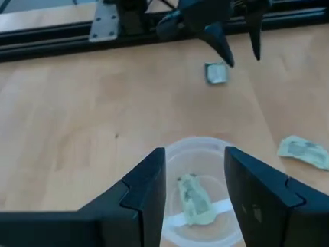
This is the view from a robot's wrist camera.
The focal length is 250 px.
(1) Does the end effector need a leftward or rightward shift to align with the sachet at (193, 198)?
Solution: right
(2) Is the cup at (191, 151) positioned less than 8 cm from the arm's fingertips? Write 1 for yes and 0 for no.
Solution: 0
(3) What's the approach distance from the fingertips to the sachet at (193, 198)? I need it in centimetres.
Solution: 11.3
